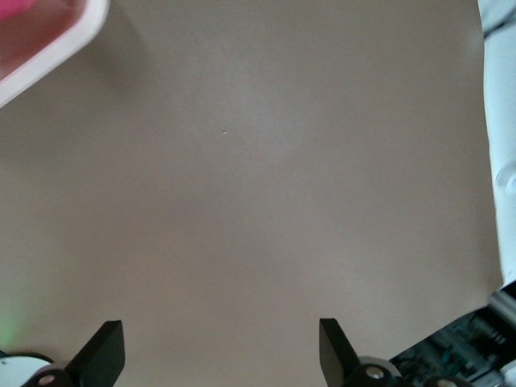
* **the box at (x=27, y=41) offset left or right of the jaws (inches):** 9.5 to the left
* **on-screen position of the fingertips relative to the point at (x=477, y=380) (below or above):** above
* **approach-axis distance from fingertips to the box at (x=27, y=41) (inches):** 9.9
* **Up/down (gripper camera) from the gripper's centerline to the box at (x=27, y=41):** up
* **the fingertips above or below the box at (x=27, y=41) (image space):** below
